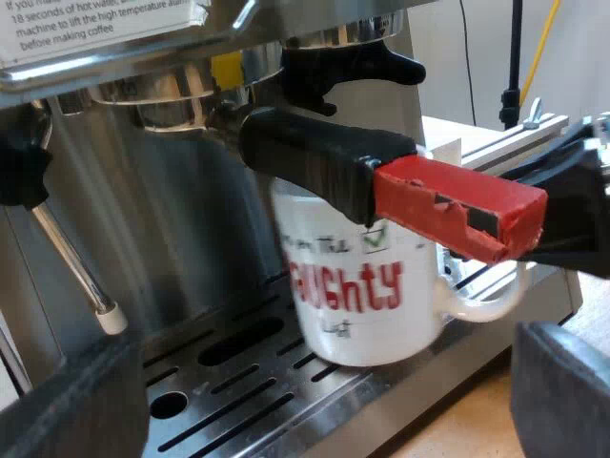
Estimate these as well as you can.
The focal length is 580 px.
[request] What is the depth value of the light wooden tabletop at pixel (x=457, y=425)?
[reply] 0.332 meters
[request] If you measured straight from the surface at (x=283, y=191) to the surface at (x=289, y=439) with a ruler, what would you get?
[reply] 0.117 meters
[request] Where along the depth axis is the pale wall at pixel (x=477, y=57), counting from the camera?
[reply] 1.542 meters
